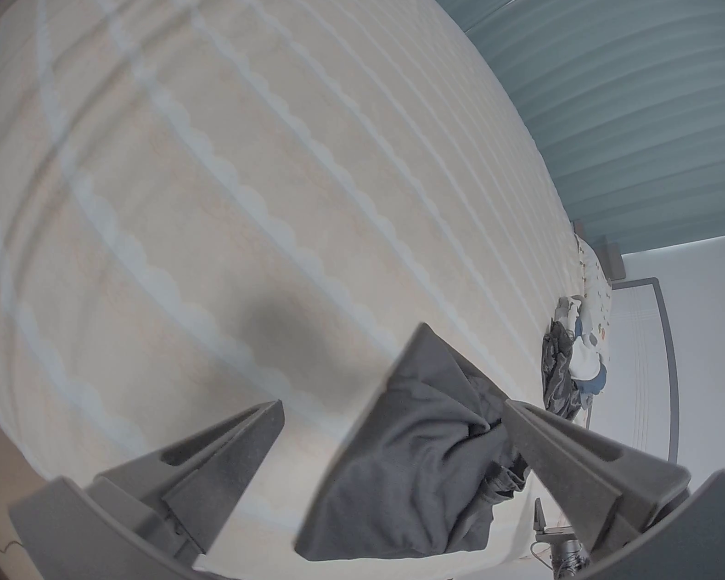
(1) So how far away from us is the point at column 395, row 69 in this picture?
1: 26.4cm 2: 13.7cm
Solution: 1: 26.4cm
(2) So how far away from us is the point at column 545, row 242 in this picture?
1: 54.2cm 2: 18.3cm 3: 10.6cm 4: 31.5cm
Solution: 1: 54.2cm
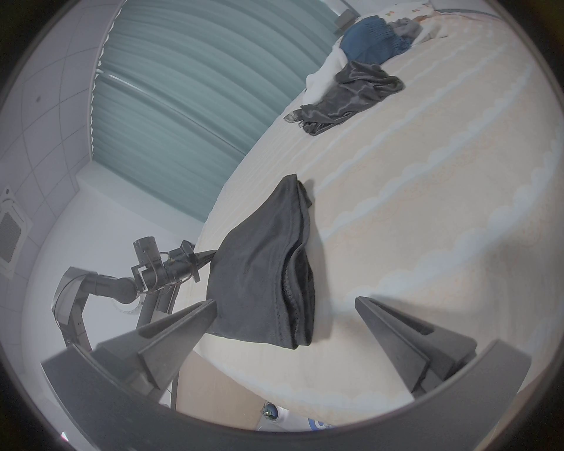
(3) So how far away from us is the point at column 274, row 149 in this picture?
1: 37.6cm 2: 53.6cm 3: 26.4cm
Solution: 2: 53.6cm
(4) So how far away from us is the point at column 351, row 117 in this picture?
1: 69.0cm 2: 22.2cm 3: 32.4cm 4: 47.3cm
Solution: 2: 22.2cm
